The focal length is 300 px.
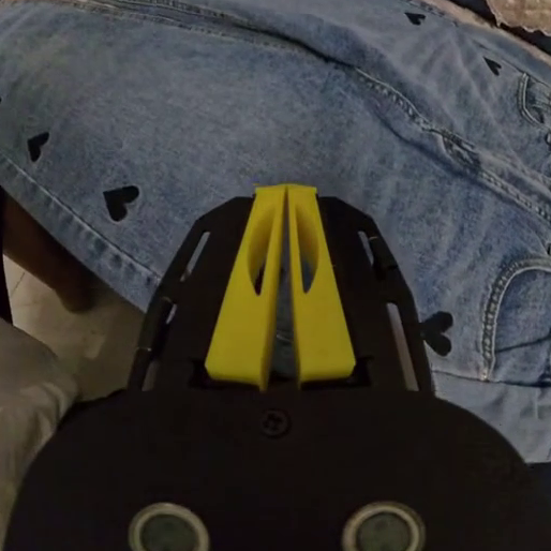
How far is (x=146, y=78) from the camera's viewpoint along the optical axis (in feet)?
1.234

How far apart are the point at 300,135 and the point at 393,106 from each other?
0.147m

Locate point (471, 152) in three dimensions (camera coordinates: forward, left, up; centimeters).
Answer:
(34.0, -27.5, 15.7)

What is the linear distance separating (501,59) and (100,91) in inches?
31.07

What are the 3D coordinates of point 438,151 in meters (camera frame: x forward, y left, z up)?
(0.347, -0.224, 0.158)

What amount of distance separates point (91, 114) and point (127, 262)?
9.78 inches

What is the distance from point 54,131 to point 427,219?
55.1 centimetres

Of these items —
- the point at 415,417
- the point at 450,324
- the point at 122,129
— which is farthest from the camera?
the point at 122,129

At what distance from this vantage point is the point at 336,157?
34.9 centimetres

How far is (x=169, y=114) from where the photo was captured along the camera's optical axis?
36.3cm

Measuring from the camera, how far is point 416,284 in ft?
0.989

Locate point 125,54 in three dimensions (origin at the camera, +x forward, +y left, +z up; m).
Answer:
(0.387, 0.271, 0.356)

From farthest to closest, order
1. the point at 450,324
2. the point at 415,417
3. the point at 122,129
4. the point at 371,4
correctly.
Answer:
the point at 371,4 > the point at 122,129 > the point at 450,324 > the point at 415,417

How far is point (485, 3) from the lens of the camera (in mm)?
417

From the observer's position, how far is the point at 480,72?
39.9cm

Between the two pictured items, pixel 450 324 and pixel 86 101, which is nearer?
pixel 450 324

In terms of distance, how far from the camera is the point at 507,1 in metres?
0.375

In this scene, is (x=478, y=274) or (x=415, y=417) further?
(x=478, y=274)

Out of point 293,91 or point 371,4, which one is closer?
point 293,91

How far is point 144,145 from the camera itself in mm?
354

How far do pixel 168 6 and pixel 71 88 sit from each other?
0.249 m

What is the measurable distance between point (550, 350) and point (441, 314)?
175mm

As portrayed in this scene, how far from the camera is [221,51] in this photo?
388mm
